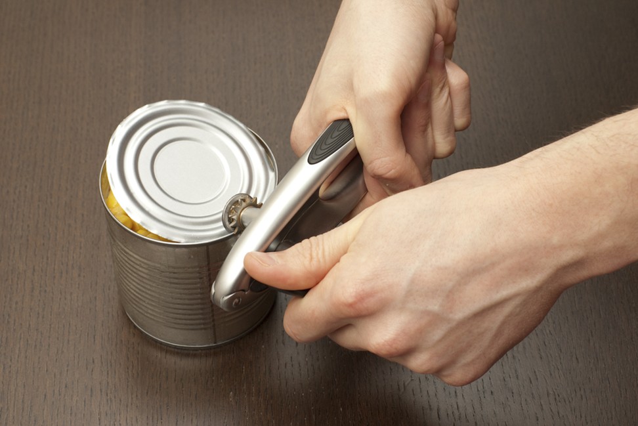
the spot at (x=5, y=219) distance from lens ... 58 centimeters
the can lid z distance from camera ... 51 centimeters
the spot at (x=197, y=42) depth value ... 67 centimeters
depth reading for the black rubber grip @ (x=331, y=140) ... 50 centimeters
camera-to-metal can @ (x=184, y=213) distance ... 50 centimeters
